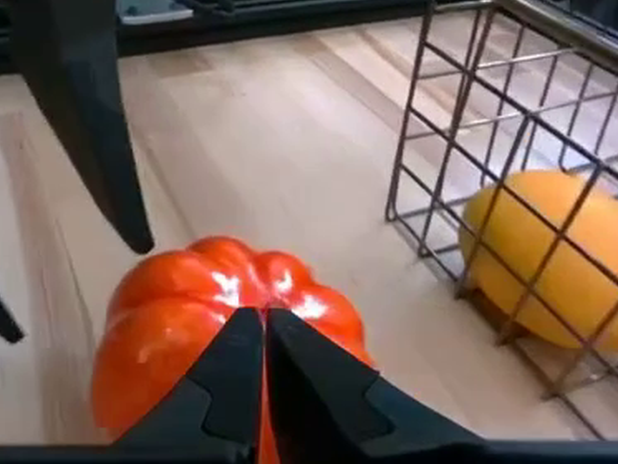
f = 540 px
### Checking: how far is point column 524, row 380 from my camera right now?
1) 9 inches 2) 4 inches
1

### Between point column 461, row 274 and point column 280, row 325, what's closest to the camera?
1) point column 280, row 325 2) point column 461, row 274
1

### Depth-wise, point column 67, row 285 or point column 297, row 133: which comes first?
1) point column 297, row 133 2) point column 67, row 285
2

